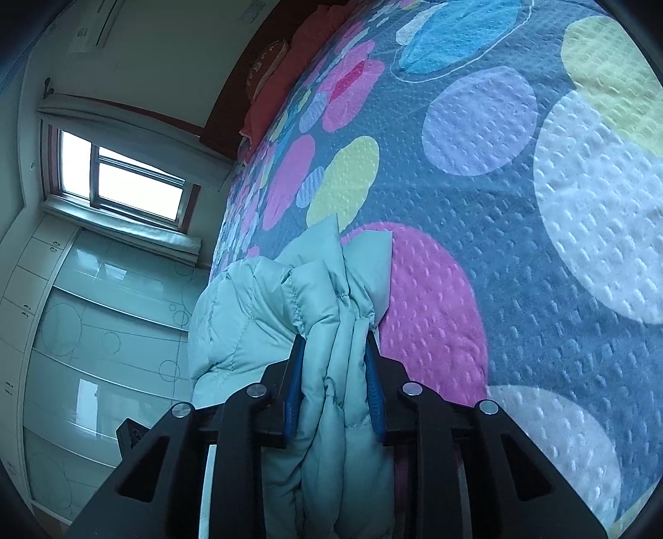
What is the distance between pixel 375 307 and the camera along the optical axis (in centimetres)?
12.3

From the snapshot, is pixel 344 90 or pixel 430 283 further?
pixel 344 90

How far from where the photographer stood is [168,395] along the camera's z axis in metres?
1.595

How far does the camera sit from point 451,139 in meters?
0.110

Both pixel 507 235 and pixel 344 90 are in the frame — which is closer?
pixel 507 235

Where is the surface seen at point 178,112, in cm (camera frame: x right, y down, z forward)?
(-110.8, -117.0, 125.1)

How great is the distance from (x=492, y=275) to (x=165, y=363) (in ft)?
7.721

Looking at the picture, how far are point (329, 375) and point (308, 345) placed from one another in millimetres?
16

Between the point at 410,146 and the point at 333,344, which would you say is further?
the point at 410,146

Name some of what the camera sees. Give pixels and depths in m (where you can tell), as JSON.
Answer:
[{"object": "window", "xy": [120, 182]}, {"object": "bedspread", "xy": [517, 231], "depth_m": 0.075}]

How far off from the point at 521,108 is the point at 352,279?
4.84 inches

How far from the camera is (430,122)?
0.414 ft

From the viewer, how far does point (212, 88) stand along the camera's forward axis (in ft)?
3.869

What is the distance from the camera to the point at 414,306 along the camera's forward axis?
11.1cm

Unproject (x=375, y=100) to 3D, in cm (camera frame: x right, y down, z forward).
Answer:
(3.7, -16.7, 19.4)

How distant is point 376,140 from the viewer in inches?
6.86

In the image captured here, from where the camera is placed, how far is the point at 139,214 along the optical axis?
75.67 inches

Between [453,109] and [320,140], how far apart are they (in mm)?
208
